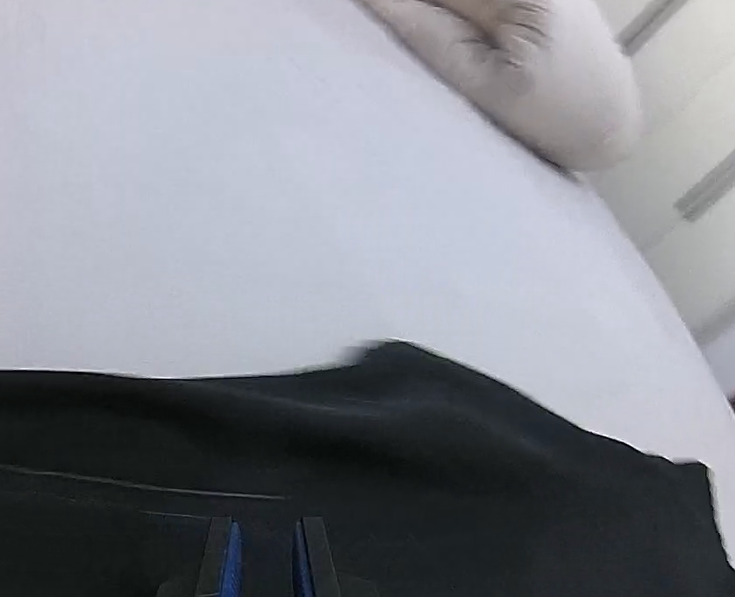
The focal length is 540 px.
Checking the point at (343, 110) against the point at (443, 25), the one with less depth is the point at (343, 110).
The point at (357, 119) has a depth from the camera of fifty-two centimetres.
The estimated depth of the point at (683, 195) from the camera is one hundred seventy-one centimetres.
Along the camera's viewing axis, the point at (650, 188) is one hundred seventy-eight centimetres out.
